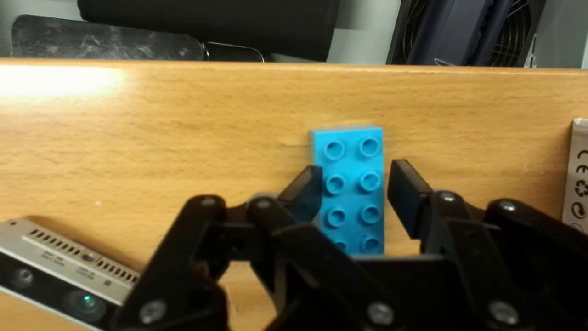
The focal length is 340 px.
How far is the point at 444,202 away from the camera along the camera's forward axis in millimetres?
123

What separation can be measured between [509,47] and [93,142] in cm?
35.5

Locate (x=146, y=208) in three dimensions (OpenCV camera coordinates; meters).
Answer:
(-0.083, 0.023, 0.188)

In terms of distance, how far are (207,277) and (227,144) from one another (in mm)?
106

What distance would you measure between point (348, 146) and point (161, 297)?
115 millimetres

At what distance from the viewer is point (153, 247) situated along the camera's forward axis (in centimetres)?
19.4

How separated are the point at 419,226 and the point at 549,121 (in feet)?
0.398

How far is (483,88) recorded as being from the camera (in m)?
0.181

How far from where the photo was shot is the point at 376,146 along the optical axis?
0.555ft

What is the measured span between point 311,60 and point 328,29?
0.029 meters

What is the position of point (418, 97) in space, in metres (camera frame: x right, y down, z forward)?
(0.066, -0.037, 0.181)

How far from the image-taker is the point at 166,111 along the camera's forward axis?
0.176 meters

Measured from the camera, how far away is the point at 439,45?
10.71 inches

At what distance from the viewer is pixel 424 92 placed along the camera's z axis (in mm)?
180

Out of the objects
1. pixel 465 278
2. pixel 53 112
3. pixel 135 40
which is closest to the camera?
pixel 465 278

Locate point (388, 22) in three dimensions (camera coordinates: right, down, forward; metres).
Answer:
(0.085, -0.131, 0.307)

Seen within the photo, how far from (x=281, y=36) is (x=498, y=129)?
18.2cm

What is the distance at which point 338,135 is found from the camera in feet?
0.554

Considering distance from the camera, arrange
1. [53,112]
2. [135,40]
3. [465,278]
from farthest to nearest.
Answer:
[135,40], [53,112], [465,278]

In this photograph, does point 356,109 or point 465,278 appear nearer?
point 465,278

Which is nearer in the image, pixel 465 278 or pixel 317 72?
pixel 465 278

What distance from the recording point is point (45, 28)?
27.8 centimetres

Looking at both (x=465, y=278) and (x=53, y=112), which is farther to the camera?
(x=53, y=112)
